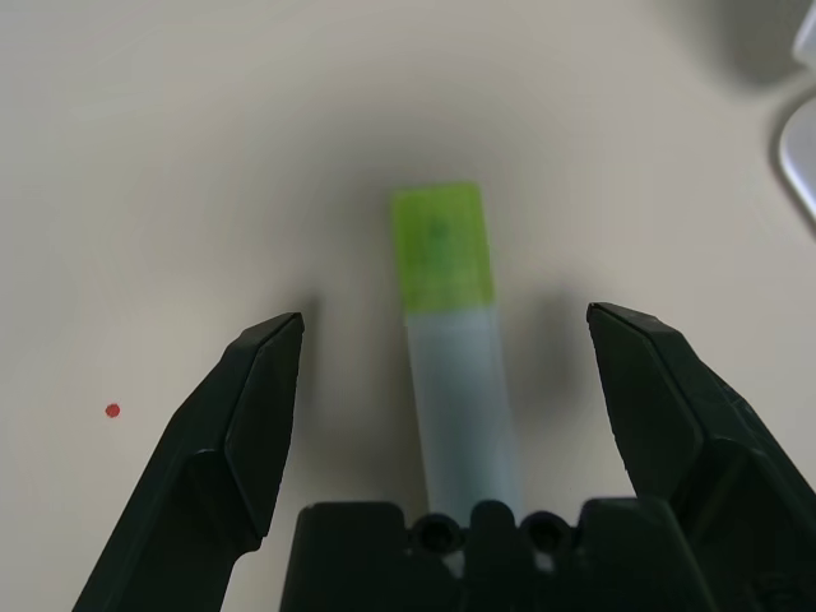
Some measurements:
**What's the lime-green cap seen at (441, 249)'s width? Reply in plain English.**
Approximately 2.6 cm.

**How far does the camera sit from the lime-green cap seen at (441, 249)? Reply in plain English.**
About 14.0 cm from the camera.

